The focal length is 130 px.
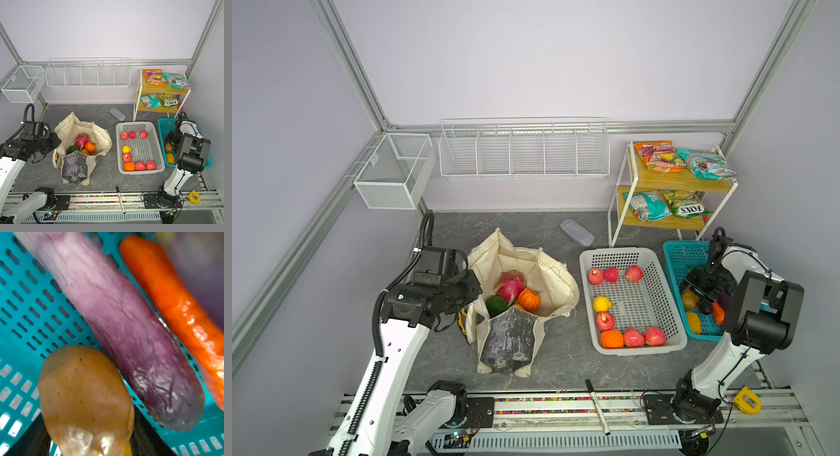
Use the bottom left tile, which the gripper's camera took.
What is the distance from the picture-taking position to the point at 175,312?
0.072 m

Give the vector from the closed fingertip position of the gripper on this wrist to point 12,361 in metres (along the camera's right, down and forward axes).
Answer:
(-0.068, -0.033, 0.002)

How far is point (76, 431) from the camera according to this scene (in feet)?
0.208

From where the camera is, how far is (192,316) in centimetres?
7.2

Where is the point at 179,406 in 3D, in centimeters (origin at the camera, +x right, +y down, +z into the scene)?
(4.0, 3.5, 8.6)

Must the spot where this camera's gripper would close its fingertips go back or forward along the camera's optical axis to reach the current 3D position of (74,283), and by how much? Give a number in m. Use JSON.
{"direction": "back", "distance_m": 0.031}

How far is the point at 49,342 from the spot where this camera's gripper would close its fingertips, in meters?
0.061

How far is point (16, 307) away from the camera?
0.086 m

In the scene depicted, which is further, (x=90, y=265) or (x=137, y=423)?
(x=137, y=423)

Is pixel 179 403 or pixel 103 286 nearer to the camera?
pixel 103 286

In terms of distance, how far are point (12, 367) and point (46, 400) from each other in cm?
5.5

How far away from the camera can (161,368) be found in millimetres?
78

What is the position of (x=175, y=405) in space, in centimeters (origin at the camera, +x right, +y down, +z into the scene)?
(3.7, 3.4, 8.5)

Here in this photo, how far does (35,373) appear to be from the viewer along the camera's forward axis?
10.8cm

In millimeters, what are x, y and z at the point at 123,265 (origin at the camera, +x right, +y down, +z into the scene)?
(7, -46, 79)

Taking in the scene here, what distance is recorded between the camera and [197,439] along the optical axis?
0.160 m

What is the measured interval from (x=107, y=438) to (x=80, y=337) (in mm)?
65

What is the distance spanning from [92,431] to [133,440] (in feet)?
0.122

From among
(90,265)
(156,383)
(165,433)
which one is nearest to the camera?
(90,265)

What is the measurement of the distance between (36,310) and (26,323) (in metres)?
0.015

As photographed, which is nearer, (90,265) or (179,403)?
(90,265)

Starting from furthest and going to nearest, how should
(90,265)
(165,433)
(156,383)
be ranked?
(165,433) → (156,383) → (90,265)

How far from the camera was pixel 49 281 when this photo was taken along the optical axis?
0.258 feet

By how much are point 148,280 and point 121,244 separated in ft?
0.077

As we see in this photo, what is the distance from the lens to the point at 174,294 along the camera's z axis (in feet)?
0.225

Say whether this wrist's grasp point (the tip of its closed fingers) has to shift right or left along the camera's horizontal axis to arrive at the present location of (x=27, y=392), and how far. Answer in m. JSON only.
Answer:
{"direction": "left", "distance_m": 0.054}

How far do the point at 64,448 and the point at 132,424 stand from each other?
3.9 cm
